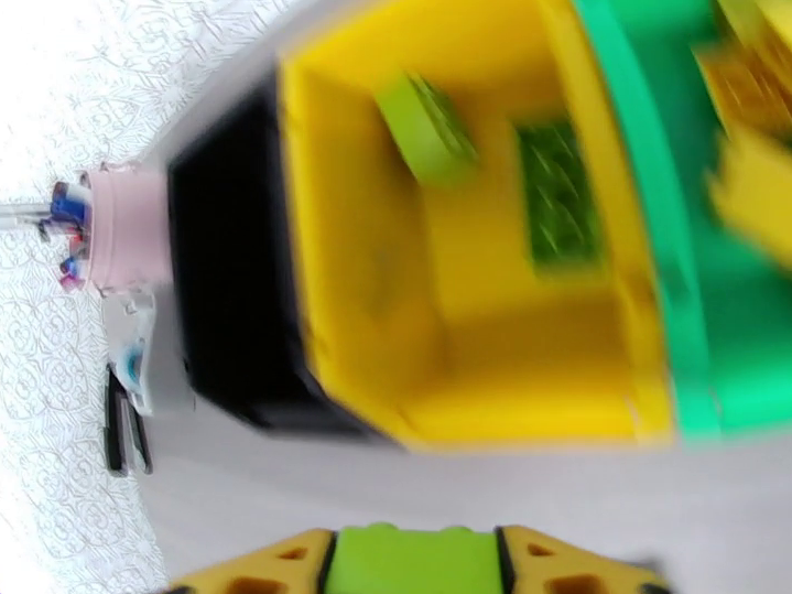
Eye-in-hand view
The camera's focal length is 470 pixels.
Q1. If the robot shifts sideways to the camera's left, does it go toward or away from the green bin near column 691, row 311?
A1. Away from

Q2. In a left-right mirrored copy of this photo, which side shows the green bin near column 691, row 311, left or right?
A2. Left

